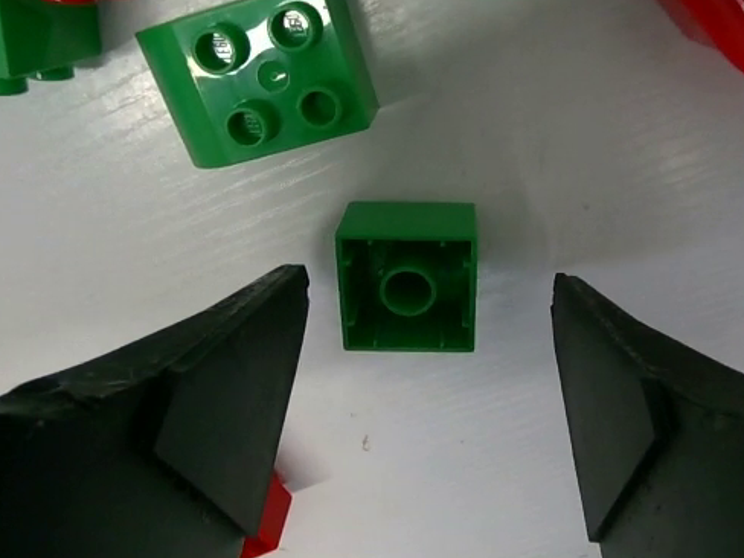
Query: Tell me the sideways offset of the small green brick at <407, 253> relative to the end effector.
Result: left: 0.4 centimetres
